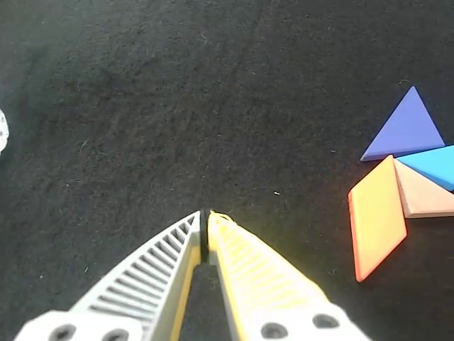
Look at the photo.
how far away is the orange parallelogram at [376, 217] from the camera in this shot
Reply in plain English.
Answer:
I'd estimate 0.165 meters.
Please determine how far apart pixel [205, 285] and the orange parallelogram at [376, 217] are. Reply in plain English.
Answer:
About 0.094 meters, straight-line.
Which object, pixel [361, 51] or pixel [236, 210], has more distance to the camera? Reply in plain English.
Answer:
pixel [361, 51]
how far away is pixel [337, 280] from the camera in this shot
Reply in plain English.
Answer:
Its depth is about 0.160 meters.
